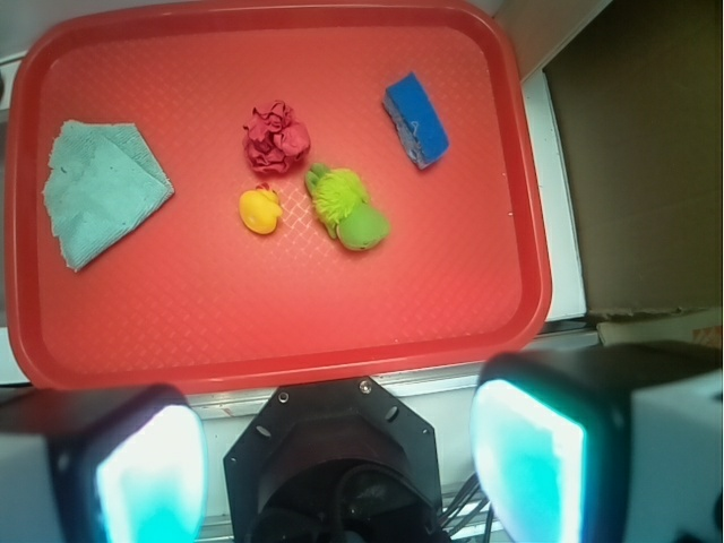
the cloth grasp width:
9 cm
